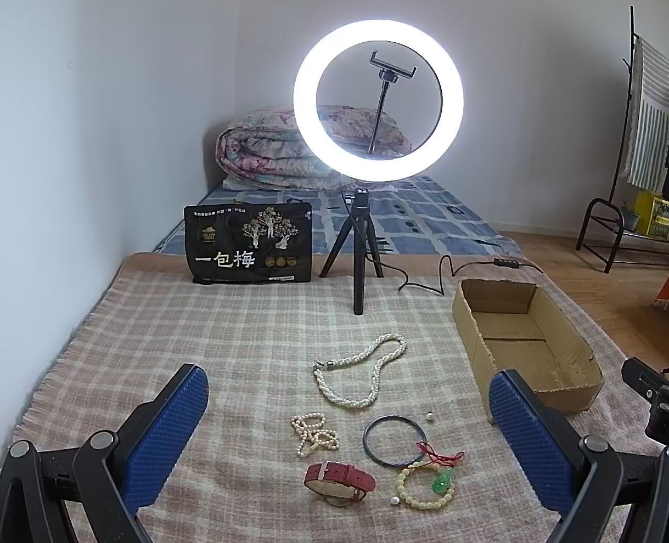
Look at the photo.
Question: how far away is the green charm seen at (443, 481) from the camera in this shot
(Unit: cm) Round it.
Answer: 29 centimeters

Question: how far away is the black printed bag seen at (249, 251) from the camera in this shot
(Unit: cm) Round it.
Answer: 60 centimeters

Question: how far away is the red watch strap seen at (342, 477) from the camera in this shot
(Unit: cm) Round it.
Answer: 25 centimeters

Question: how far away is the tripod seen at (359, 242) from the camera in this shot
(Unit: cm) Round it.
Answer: 56 centimeters

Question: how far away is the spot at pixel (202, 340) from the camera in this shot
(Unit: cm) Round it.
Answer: 47 centimeters

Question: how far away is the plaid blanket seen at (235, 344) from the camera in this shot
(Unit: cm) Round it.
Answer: 47 centimeters

